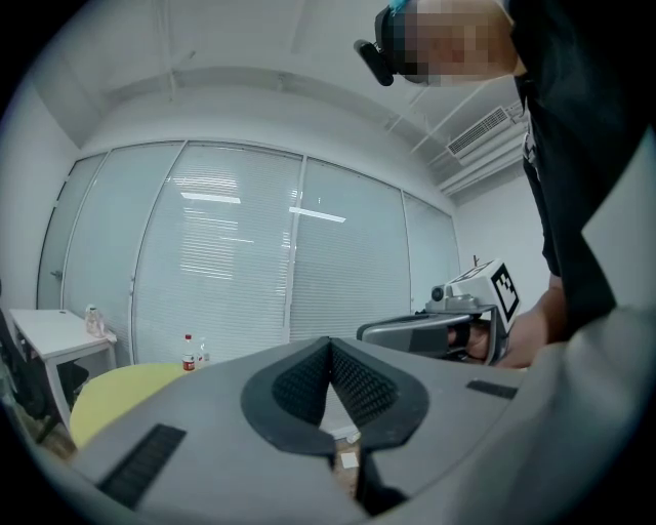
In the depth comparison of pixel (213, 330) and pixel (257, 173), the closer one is pixel (213, 330).
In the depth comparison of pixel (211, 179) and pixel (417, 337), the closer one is pixel (417, 337).
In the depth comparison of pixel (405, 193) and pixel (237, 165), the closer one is pixel (237, 165).
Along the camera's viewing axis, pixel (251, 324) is 88.3 centimeters out.
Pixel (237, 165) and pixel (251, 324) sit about 121.2 centimeters from each other.
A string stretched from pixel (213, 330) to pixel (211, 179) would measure 108.4 centimeters.
